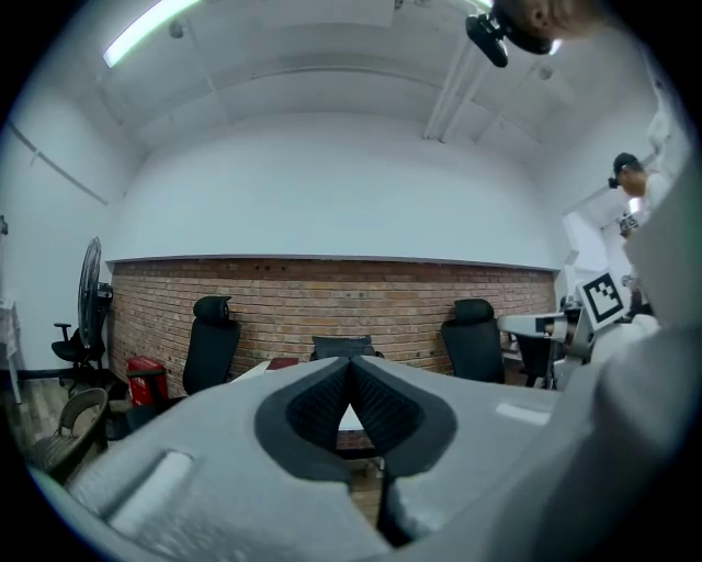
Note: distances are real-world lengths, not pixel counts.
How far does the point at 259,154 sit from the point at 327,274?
3.980 ft

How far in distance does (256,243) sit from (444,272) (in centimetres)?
134.7

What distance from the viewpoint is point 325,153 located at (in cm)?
115.2

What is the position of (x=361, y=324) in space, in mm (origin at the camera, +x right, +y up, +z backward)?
(68, -297, -1042)

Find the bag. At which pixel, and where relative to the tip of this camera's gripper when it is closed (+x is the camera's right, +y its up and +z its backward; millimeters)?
(342, 349), offset (-47, -289, -646)

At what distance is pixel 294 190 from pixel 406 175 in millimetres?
873

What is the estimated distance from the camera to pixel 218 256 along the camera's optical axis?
0.943m

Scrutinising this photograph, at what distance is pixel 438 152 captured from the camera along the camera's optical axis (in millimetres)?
1285

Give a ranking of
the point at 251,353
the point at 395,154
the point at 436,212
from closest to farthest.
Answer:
the point at 251,353 → the point at 436,212 → the point at 395,154

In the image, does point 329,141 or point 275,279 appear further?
point 329,141

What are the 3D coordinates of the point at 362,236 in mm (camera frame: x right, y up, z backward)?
(73, 263, -1017)

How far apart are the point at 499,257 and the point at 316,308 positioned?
1.484 metres

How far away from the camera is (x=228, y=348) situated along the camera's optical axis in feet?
2.348

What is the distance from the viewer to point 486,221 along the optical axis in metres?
1.143

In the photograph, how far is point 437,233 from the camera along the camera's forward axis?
1068mm

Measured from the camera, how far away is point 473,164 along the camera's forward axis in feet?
4.289

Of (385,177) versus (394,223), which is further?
(385,177)

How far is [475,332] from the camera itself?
953mm
